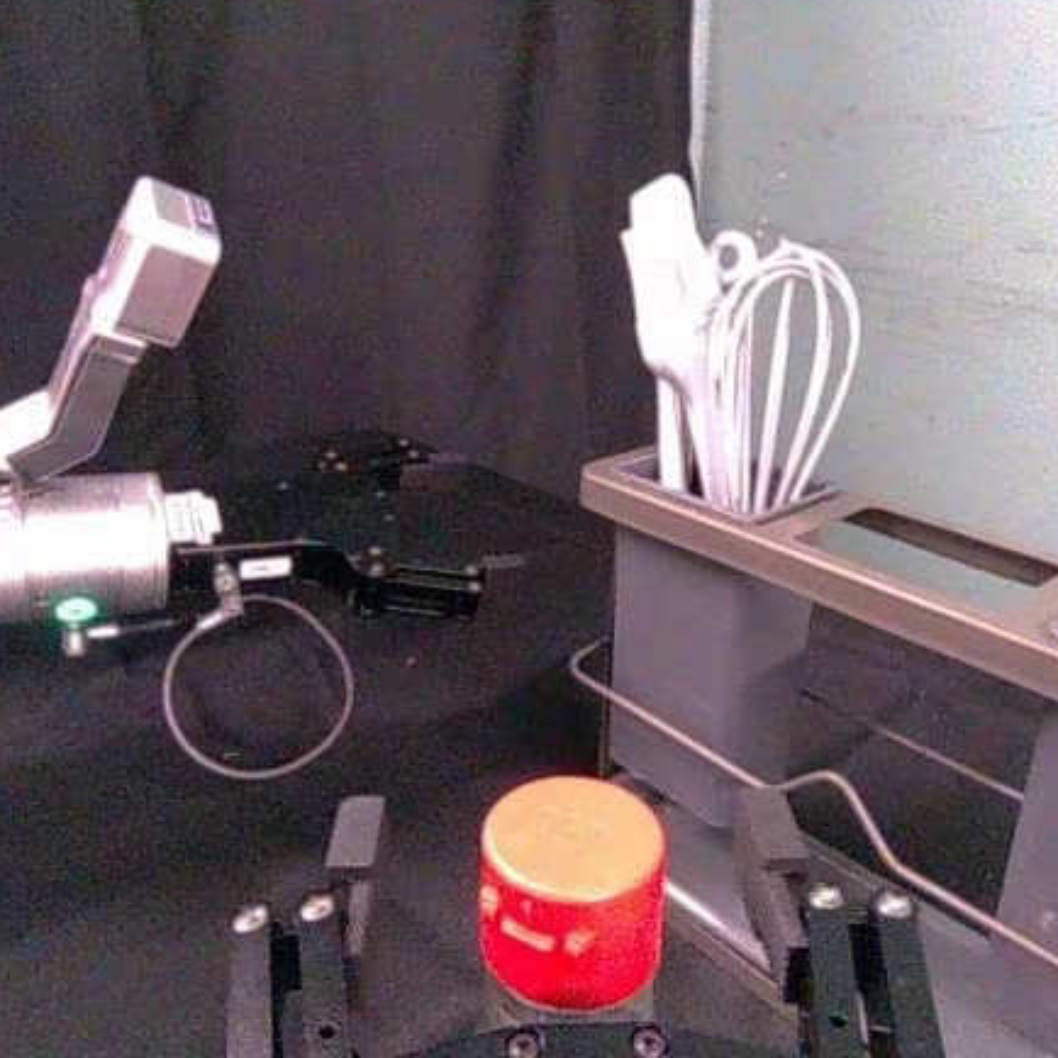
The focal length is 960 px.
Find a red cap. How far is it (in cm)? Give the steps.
Position in the image: (569, 893)
Edge pixels: (479, 894), (664, 894)
Size in the image = 664 - 479 = 185 px
True size ≈ 2.9 cm
Depth = focal length · true size / size in the image = 960 · 2.9 / 185 = 15.0 cm
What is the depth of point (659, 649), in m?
0.344
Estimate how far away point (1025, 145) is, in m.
0.720
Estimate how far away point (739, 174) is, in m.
0.911
